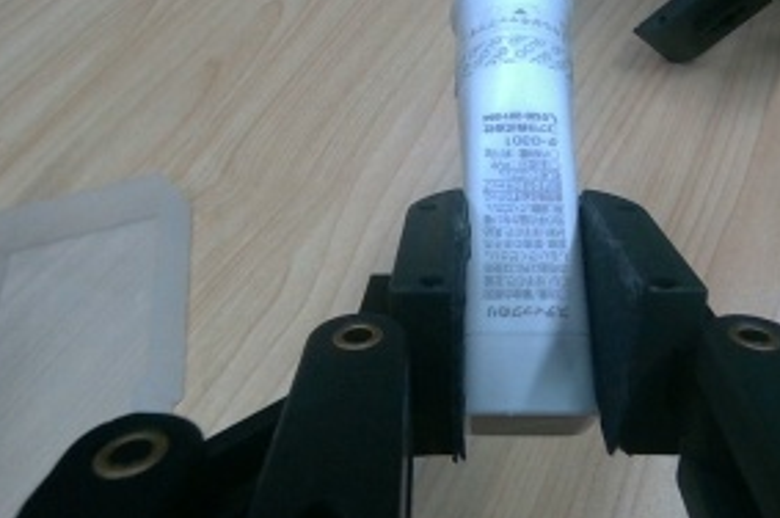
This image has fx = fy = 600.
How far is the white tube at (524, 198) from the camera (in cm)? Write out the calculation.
Real span ≈ 1.9 cm
Opposite edges: (466, 200), (577, 197)
Span in the image = √((577 - 466)² + (200 - 197)²) = 111 px
Depth = focal length · real span / span in the image = 600 · 1.9 / 111 = 10.3 cm
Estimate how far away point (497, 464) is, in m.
0.158
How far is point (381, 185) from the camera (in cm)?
21.0
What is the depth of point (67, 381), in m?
0.184
